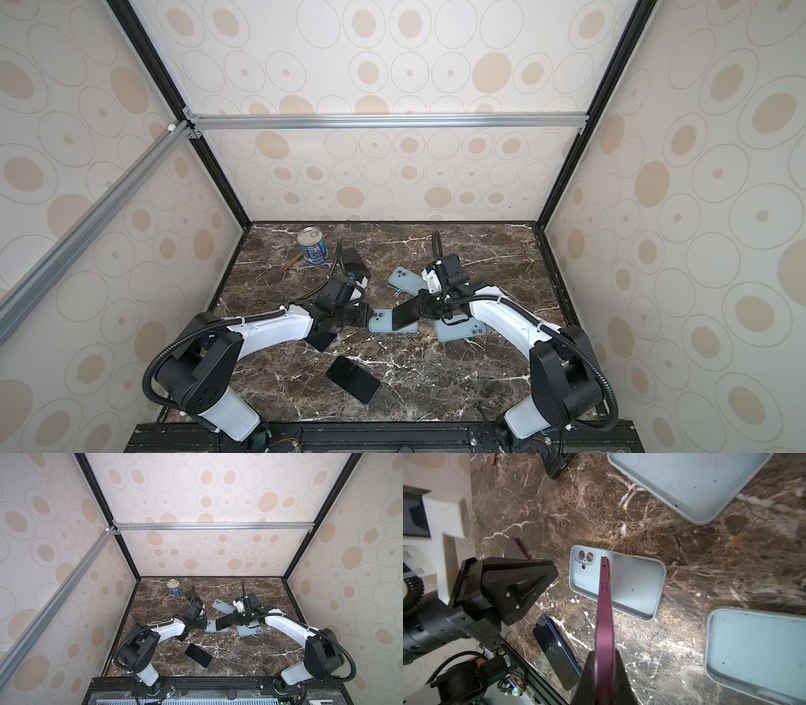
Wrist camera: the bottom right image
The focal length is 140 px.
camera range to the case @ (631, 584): 191 millimeters.
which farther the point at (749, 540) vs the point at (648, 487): The point at (648, 487).
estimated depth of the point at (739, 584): 133 millimeters.
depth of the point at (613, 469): 189 millimeters.
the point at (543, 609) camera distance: 313 millimeters.
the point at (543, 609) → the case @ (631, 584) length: 218 millimeters.
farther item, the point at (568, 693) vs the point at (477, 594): The point at (568, 693).
